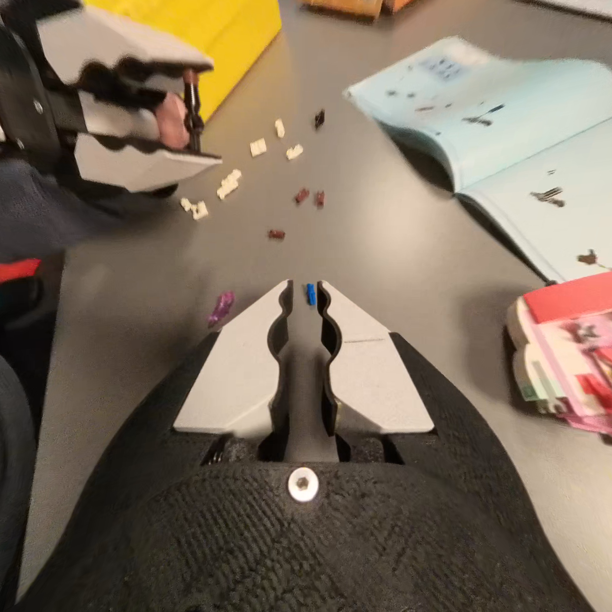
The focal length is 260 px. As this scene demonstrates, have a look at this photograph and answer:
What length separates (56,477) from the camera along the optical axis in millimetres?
173

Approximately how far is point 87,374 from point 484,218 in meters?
0.321

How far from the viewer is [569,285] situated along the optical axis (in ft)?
0.393

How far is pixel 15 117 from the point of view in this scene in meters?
0.159

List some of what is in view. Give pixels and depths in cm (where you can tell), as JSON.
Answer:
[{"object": "open pale-blue booklet", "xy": [496, 116], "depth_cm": 18.3}, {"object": "grey table", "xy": [381, 248], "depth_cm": 18.8}, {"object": "yellow bin", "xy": [215, 33], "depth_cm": 29.9}, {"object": "small blue pin", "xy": [310, 294]}]

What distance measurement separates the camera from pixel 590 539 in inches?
4.17

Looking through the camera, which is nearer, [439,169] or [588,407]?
[588,407]

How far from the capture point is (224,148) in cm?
29.2

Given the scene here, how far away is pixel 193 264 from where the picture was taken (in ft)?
0.744

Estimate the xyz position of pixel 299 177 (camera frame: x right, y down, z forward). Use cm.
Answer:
(-0.6, -12.0, 24.1)

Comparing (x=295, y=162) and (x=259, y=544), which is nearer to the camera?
(x=259, y=544)

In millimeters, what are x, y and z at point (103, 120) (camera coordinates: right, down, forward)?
(-130, -119, 164)

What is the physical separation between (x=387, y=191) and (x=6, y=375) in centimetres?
42.5

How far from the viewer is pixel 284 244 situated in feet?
0.695

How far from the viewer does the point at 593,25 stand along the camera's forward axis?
23.1 cm

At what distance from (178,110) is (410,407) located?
0.252 metres

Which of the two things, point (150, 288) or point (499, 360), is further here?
point (150, 288)

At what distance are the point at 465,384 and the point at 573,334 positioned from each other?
51 mm
